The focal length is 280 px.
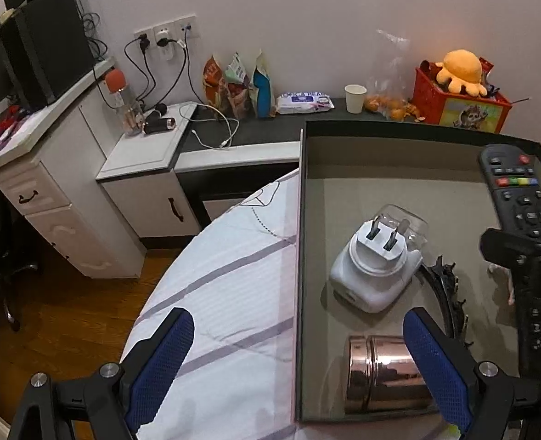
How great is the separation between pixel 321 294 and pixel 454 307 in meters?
0.099

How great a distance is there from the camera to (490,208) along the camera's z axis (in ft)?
0.736

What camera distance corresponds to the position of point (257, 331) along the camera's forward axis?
7.49 inches

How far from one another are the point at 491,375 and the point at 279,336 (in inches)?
5.84

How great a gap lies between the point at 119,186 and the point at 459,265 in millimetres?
956

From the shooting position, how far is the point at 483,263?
19.1 cm

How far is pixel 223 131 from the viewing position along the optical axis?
0.914 meters

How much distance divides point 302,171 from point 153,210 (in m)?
0.881

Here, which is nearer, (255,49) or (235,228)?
(235,228)

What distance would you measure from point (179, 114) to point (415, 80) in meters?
0.889

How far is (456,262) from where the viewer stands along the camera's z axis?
197mm

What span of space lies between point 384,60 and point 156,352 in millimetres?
987

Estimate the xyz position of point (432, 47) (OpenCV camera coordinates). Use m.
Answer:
(0.564, -0.638, 0.759)

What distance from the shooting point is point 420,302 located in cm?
18.3

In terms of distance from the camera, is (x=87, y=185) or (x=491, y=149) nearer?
(x=491, y=149)

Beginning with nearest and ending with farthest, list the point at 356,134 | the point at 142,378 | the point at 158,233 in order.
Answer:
1. the point at 142,378
2. the point at 356,134
3. the point at 158,233

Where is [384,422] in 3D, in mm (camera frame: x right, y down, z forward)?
(71, 130, 136)

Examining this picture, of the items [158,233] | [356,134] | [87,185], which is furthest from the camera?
[158,233]

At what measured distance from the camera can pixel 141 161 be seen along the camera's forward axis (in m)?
0.827

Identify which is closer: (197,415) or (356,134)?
(197,415)

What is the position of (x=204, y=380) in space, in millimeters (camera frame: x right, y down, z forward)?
(-48, 109, 170)

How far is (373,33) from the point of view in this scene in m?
0.771

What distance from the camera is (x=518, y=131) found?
952mm
